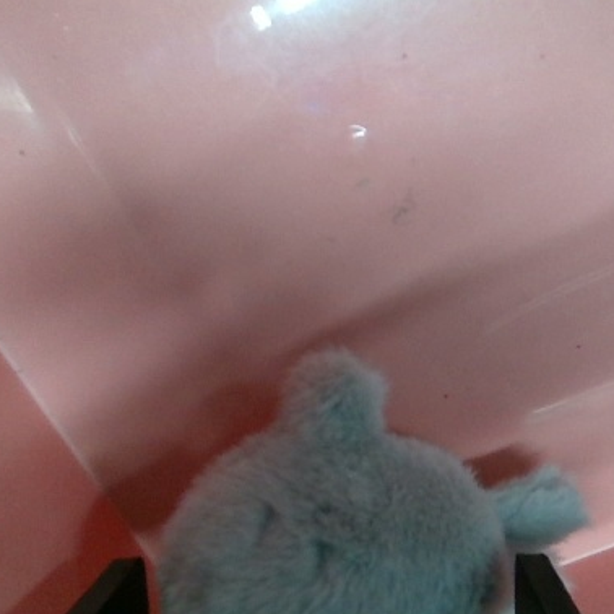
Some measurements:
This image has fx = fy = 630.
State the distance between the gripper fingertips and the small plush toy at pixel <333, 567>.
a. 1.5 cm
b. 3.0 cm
b
